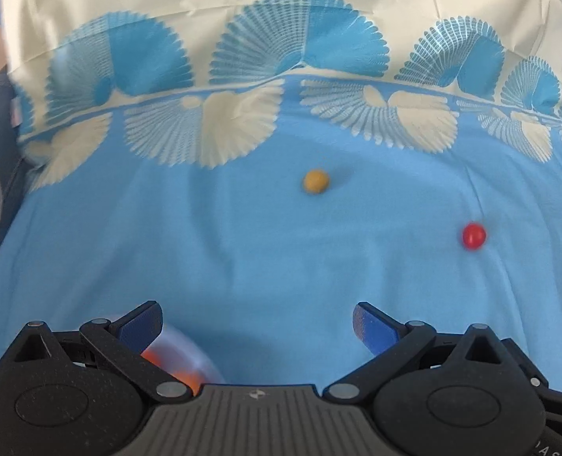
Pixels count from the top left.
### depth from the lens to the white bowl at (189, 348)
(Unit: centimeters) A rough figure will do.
22

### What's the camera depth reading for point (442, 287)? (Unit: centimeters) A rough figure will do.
27

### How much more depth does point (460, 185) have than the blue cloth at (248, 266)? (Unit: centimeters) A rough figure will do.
5

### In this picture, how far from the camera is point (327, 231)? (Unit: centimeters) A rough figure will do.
30

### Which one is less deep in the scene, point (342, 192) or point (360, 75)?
point (342, 192)

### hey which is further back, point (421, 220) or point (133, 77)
point (133, 77)

